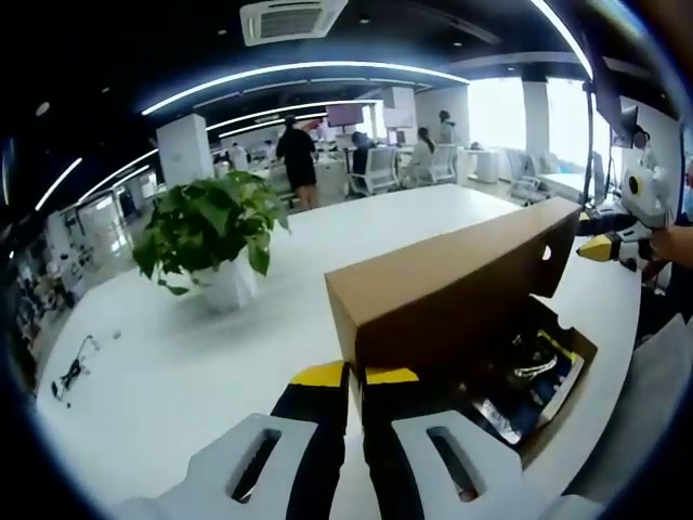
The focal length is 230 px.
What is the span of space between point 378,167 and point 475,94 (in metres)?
4.04

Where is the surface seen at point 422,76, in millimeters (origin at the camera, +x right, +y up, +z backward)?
(1663, 4463, -4119)

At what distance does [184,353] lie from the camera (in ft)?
1.13

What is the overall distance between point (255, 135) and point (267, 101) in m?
1.08

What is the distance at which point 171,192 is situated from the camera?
317 mm

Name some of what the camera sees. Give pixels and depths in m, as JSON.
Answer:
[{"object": "white counter", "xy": [173, 358], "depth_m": 0.332}]

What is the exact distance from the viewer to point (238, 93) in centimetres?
349.3

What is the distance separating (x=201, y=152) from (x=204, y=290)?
5.24m

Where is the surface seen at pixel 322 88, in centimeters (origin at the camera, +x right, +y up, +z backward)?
(-83.7, 431.3, -460.0)

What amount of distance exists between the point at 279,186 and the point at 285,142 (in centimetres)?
65.8

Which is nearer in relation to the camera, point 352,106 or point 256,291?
point 256,291

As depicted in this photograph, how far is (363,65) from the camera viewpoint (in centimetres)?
318.3

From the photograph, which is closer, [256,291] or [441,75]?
[256,291]

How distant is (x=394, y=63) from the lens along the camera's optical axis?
10.711ft

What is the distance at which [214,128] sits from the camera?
15.208ft

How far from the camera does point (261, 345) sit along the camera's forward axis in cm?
37.4

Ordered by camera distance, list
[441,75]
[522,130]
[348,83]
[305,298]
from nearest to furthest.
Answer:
[305,298] → [522,130] → [441,75] → [348,83]

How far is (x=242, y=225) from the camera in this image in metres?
0.41
